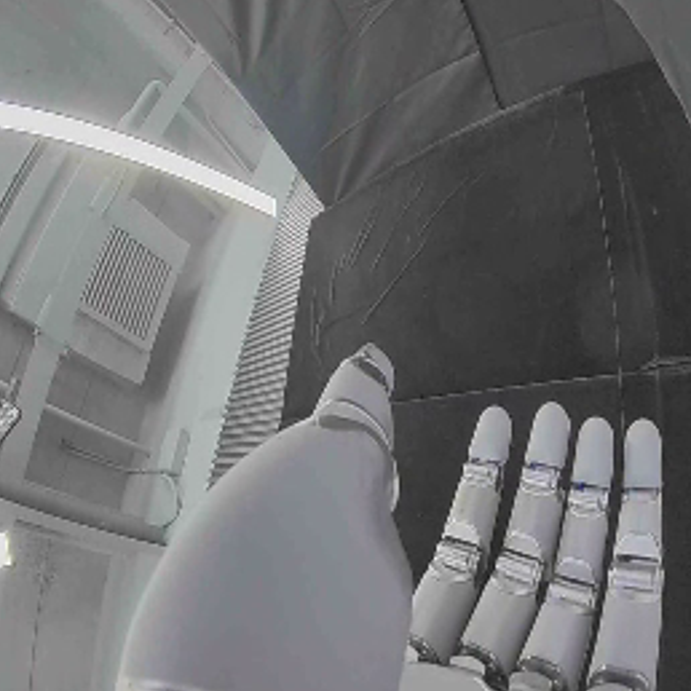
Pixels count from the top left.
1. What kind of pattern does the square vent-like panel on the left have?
Parallel slats or stripes
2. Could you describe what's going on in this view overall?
A pale robotic hand with jointed fingers reaches in from the bottom, in front of a dark surface with seams and creases. On the left is a pale, greyish-green area with a bright light strip and a slatted panel. The hand doesn't appear to be holding anything.
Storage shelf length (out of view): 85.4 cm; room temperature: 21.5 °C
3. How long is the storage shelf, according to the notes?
85.4 cm
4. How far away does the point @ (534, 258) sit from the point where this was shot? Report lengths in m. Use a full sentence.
As far as I can tell, the point @ (534, 258) is 0.78 m from the camera.
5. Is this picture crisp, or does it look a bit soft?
It looks a bit soft and grainy, with fine details smeared.
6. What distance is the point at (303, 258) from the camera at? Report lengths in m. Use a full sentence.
The point at (303, 258) is at a depth of 1.41 m.
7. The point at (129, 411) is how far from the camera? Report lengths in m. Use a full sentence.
In camera coordinates, the point at (129, 411) has a depth of 2.01 m.
